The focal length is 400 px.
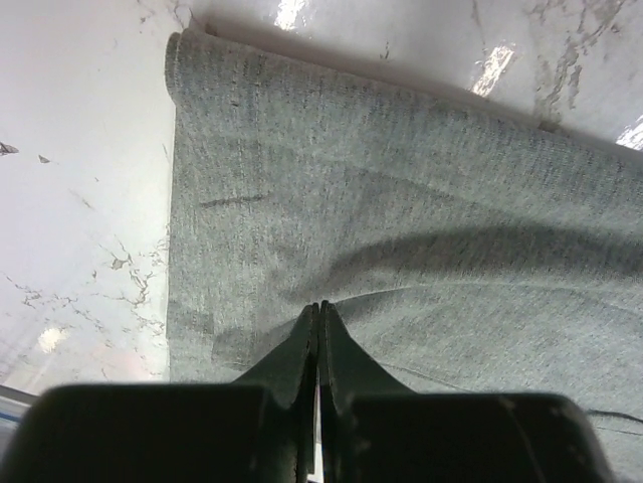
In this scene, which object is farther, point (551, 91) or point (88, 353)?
point (88, 353)

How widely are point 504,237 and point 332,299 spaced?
0.062m

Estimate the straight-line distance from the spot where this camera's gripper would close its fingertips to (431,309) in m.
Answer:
0.049

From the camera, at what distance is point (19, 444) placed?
30 millimetres

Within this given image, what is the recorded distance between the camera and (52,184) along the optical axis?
170mm

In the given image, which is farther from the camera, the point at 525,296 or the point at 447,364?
the point at 447,364

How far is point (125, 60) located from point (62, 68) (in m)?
0.024

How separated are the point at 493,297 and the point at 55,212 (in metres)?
0.201

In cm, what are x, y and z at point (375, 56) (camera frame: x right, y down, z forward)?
(1.3, -5.0, 10.6)

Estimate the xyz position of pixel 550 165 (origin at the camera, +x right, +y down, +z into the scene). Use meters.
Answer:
(0.064, -0.022, 0.113)

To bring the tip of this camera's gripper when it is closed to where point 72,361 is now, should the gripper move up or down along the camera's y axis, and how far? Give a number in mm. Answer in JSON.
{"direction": "down", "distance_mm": 85}

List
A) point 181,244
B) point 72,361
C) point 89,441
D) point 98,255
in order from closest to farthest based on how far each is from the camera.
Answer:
point 89,441 < point 181,244 < point 98,255 < point 72,361

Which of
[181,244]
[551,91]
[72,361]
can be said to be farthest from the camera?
[72,361]

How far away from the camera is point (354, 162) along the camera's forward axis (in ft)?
0.402

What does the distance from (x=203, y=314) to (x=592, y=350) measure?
19.0 cm

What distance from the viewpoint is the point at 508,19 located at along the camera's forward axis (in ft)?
0.309

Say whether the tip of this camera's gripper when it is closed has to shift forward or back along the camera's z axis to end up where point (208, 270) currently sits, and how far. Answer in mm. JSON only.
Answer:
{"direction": "forward", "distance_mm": 36}

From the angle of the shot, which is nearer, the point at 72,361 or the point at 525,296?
the point at 525,296

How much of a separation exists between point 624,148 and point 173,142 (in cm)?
14.5

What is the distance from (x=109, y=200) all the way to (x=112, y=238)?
29 millimetres

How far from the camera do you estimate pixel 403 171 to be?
0.401ft

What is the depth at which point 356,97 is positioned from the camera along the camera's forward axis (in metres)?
0.106

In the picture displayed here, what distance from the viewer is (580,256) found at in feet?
0.439

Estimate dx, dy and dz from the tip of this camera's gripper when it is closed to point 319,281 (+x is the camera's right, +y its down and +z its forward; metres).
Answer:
(-0.001, -0.003, 0.014)

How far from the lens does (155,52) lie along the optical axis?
0.117 meters

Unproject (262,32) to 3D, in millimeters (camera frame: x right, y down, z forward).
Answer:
(-18, -58, 107)

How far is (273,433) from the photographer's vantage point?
4.3 centimetres
